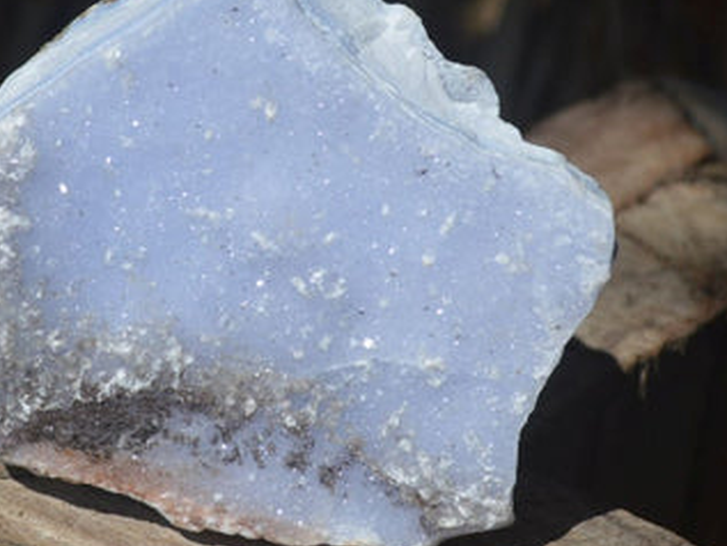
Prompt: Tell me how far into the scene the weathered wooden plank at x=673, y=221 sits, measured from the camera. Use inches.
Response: It's roughly 18.9 in from the lens.

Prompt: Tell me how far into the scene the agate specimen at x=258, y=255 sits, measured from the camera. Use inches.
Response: It's roughly 14.9 in from the lens.

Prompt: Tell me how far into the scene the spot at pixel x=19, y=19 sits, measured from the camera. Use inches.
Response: It's roughly 25.8 in from the lens.

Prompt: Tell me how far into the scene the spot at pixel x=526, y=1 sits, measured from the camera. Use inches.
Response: It's roughly 26.5 in from the lens.

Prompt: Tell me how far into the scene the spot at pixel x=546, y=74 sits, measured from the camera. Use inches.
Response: It's roughly 26.8 in from the lens.

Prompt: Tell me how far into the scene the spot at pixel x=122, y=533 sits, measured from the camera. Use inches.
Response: It's roughly 15.3 in from the lens.

